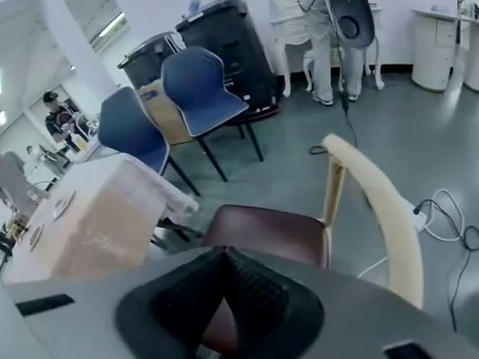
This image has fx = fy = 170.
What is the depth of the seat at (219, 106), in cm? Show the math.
True size ≈ 39.3 cm
Edge pixels: (187, 125), (237, 96)
Apparent size = sqrt((237 - 187)^2 + (125 - 96)^2) = 58 px
Depth = focal length * true size / apparent size = 170 * 39.3 / 58 = 115.2 cm
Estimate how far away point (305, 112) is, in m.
1.396
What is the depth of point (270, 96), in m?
1.451
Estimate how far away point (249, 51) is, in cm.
118.5
